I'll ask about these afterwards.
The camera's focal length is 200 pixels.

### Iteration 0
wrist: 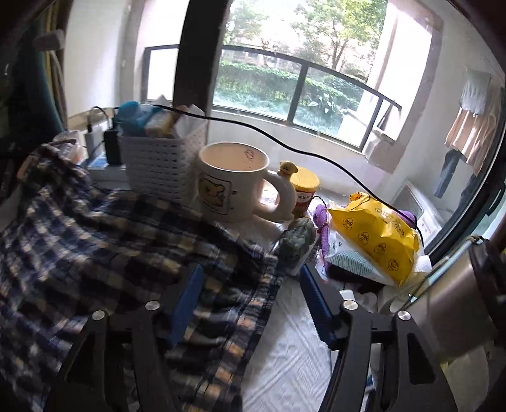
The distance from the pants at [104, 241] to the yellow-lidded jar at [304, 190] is 26.2 centimetres.
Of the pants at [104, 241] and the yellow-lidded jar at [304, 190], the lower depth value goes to the pants.

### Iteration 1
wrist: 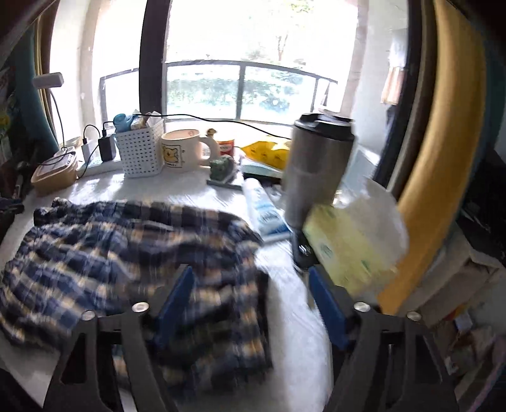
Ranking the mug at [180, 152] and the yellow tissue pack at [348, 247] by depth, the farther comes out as the mug.
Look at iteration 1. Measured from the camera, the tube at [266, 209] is 28.6 centimetres away.
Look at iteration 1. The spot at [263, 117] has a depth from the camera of 180.6 centimetres.
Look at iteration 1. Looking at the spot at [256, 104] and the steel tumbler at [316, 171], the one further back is the spot at [256, 104].
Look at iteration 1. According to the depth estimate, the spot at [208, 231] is 21.2 centimetres from the camera.
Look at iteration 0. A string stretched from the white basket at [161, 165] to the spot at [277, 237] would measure 17.4 centimetres.
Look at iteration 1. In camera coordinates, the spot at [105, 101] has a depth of 134.5 centimetres.
